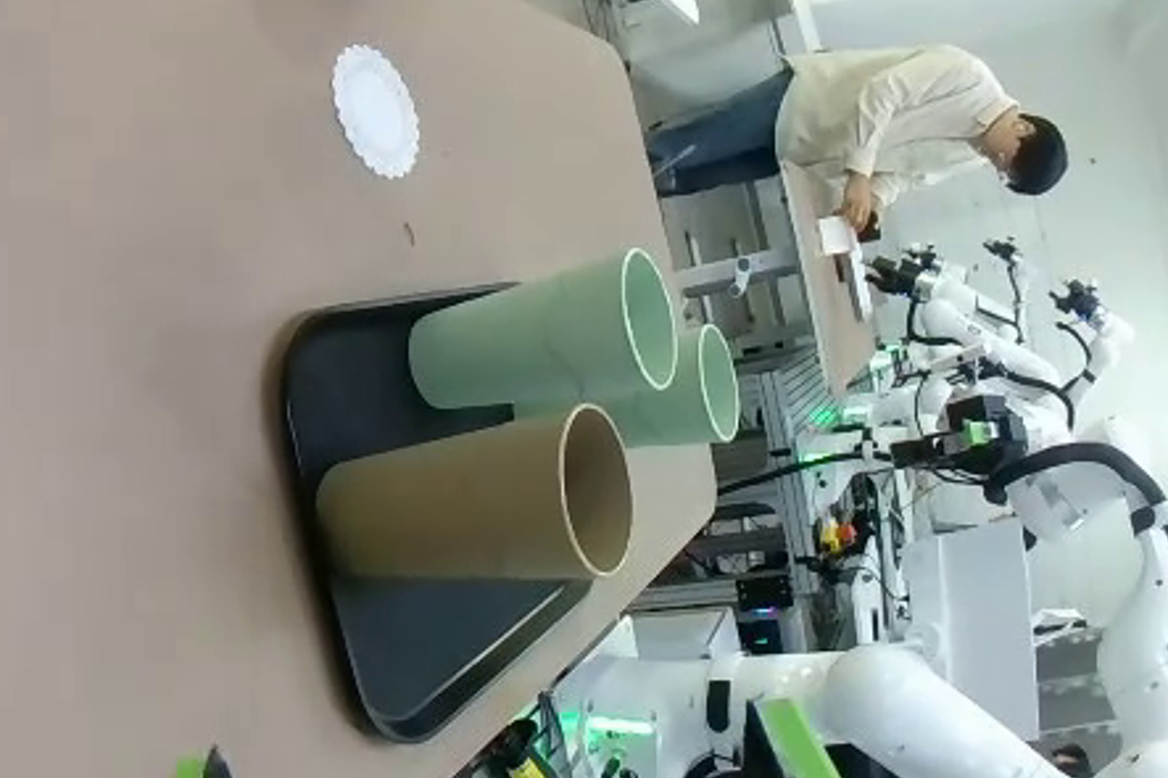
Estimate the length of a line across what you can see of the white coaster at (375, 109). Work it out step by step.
True span ≈ 9.8 cm
Opposite edges: (348, 46), (403, 175)
Apparent span = √((403 - 348)² + (175 - 46)²) = 140 px
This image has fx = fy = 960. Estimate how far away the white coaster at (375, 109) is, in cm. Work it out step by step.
Depth = focal length · true span / apparent span = 960 · 9.8 / 140 = 67.2 cm
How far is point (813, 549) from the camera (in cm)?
239.0
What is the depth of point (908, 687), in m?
0.868
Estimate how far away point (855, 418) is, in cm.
275.0
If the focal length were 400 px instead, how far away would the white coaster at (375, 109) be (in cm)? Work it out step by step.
Depth = focal length · true span / apparent span = 400 · 9.8 / 140 = 28.0 cm
